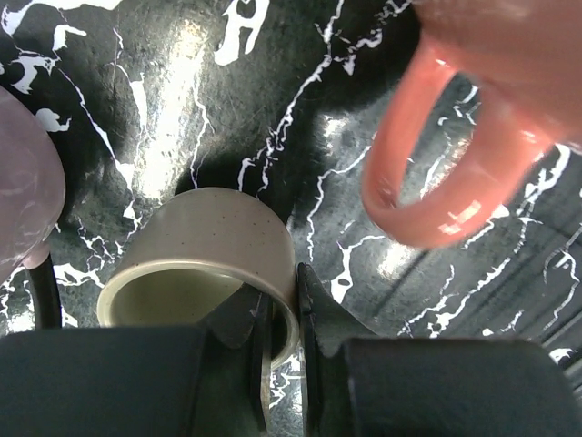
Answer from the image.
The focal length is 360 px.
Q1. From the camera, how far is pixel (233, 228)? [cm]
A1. 11.2

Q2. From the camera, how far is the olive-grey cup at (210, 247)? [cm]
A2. 10.2

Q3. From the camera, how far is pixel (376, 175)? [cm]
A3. 9.9

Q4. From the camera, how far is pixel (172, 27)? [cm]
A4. 12.5

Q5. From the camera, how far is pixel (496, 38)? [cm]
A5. 6.0

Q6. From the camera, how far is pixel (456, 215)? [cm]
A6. 7.0

